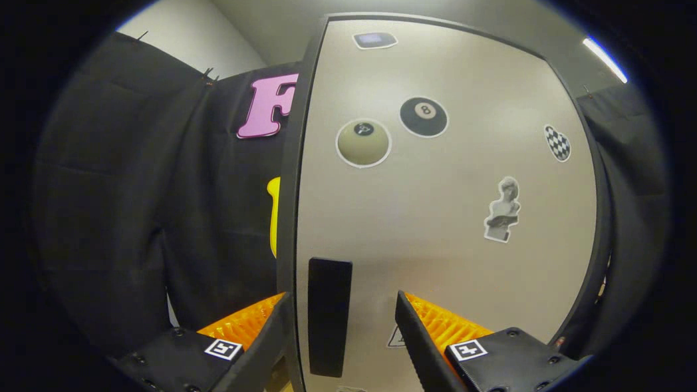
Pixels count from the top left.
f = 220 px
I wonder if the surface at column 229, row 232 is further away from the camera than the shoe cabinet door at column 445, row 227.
Yes.

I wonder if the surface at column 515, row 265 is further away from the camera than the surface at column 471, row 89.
No.

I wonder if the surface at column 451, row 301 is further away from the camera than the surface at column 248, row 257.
No.

